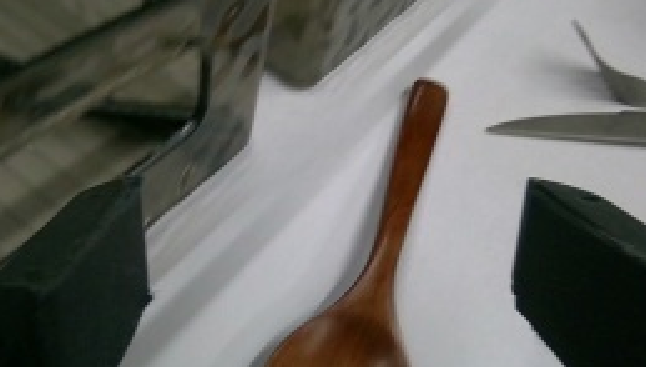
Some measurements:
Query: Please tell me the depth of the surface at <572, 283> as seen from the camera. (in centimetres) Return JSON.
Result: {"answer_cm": 8.5}
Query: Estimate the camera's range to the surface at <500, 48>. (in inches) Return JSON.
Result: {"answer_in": 10.8}
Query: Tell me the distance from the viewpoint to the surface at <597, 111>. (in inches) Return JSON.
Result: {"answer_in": 10.2}
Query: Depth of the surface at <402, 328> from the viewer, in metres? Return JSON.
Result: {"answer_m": 0.167}
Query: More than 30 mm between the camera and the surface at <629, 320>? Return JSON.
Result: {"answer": true}
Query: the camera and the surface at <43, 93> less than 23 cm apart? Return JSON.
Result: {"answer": true}
